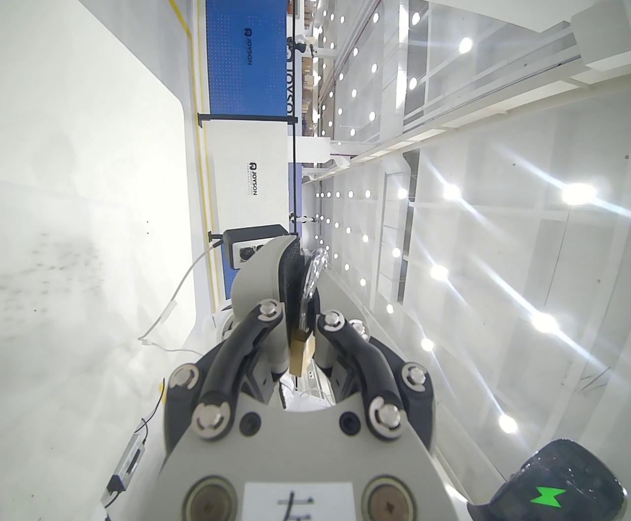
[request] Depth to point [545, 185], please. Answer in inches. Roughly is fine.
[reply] about 164 in
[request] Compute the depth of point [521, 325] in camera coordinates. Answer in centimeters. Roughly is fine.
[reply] about 472 cm
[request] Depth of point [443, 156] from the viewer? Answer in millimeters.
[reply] about 5668 mm
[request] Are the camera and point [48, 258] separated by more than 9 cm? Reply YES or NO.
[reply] YES
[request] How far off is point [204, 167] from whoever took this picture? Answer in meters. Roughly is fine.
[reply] about 2.97 m
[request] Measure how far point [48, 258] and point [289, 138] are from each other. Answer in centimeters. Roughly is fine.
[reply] about 322 cm
